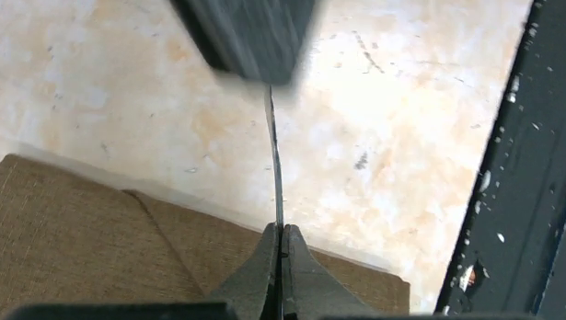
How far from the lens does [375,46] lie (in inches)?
10.16

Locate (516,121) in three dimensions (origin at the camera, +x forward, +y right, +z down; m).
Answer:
(0.266, 0.156, -0.025)

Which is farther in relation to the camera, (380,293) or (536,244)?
(536,244)

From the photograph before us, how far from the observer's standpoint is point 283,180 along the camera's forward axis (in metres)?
0.25

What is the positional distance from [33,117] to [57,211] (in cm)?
6.1

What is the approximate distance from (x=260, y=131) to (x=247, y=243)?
0.07 meters

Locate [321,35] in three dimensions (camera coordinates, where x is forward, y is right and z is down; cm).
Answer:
(25.4, 2.4, -7.8)

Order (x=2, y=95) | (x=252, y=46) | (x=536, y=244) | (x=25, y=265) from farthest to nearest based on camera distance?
(x=536, y=244)
(x=2, y=95)
(x=25, y=265)
(x=252, y=46)

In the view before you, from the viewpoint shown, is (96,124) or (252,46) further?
(96,124)

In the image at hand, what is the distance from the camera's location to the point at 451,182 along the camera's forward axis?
26.1cm

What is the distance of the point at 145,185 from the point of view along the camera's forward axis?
9.38 inches

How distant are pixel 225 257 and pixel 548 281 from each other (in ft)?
0.71

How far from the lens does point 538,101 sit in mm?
268

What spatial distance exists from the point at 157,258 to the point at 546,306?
0.833ft

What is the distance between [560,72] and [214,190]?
0.798ft

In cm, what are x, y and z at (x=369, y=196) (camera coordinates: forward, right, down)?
(25.5, 5.5, 2.4)

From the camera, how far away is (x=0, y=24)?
9.12 inches

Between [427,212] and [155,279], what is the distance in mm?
173

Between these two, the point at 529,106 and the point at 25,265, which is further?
the point at 529,106

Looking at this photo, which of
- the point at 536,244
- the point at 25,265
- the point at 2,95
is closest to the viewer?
the point at 25,265

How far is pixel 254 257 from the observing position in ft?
0.36

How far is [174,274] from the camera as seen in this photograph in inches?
8.54

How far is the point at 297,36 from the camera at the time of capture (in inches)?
3.31
